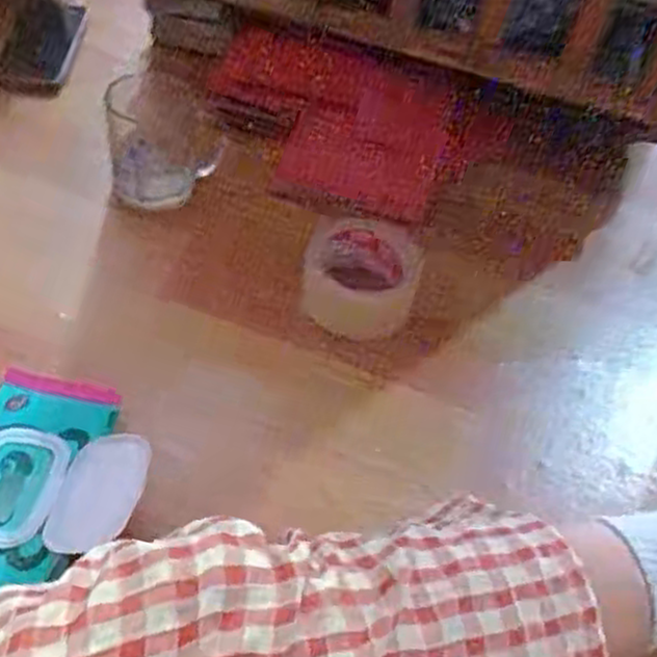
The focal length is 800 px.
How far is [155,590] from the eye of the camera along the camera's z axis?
0.36m

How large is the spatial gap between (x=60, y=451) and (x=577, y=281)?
1.537ft

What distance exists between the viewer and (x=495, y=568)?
0.45m

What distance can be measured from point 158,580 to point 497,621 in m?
0.18

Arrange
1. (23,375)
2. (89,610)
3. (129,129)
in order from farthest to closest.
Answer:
(129,129)
(23,375)
(89,610)

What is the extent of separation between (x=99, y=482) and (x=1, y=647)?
6.57 inches

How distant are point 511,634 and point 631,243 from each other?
46.9 centimetres

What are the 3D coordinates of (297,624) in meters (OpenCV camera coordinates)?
(-0.015, 0.142, 0.379)

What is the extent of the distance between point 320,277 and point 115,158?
223mm

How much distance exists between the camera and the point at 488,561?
0.45 meters

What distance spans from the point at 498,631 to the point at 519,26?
44.9 cm

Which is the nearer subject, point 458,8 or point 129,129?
point 458,8

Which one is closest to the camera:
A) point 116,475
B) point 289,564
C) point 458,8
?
point 289,564

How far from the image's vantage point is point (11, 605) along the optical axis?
0.36m

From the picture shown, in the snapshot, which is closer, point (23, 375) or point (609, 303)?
point (23, 375)

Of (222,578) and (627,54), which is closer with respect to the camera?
(222,578)

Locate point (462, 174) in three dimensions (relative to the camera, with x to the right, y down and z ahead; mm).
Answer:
(134, -155, 820)

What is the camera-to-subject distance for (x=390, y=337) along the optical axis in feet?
2.23

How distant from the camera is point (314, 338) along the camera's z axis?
695 millimetres

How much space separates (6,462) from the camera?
52.0cm

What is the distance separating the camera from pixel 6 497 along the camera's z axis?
509 millimetres

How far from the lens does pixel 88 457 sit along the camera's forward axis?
513 mm

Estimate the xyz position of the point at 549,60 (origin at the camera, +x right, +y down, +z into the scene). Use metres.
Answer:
(0.181, -0.219, 0.674)
